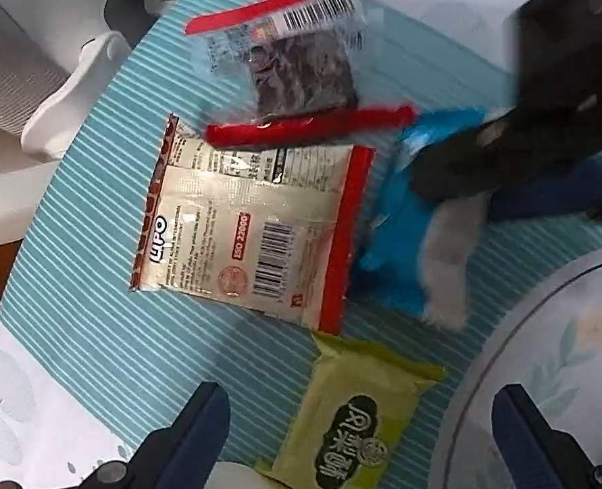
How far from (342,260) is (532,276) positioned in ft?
0.254

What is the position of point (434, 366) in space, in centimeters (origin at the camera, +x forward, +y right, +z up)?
(13.8, 4.7, -4.3)

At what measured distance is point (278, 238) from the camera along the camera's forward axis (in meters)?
0.143

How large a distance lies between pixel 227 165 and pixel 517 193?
0.097m

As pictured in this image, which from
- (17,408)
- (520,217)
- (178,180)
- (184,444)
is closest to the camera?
(184,444)

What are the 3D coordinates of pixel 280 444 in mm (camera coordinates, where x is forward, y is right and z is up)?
(152, -10, -79)

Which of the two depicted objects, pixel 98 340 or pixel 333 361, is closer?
pixel 333 361

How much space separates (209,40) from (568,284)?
19.1 cm

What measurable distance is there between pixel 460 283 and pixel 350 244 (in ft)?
0.134

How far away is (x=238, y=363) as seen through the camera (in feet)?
0.516

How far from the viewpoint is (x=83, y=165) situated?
0.177 m

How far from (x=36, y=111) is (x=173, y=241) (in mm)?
205

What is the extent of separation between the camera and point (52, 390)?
0.167m

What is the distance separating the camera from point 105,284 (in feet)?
0.551

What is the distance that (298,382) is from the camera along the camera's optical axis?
0.503ft

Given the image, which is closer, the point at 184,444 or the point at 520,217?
the point at 184,444

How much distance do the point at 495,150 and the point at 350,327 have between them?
0.087 metres

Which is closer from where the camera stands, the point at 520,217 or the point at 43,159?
the point at 520,217

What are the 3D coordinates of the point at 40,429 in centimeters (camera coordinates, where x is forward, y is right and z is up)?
(16.6, -13.7, -8.8)

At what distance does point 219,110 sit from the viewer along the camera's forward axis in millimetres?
169

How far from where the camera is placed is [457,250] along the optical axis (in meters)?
0.124

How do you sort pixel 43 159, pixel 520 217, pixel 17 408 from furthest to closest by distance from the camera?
pixel 43 159
pixel 17 408
pixel 520 217

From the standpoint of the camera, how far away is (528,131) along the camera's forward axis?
0.083 m
